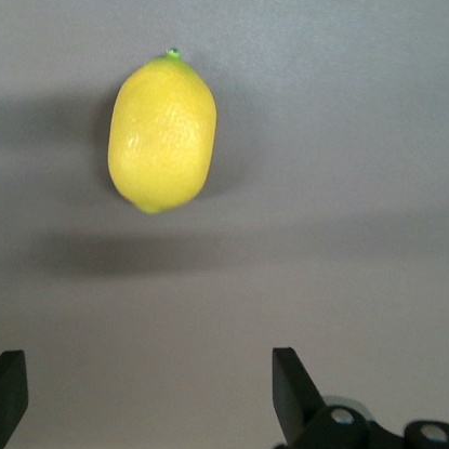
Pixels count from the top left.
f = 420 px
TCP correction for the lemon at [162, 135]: right 0 cm / up 9 cm
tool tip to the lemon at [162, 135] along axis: 6 cm
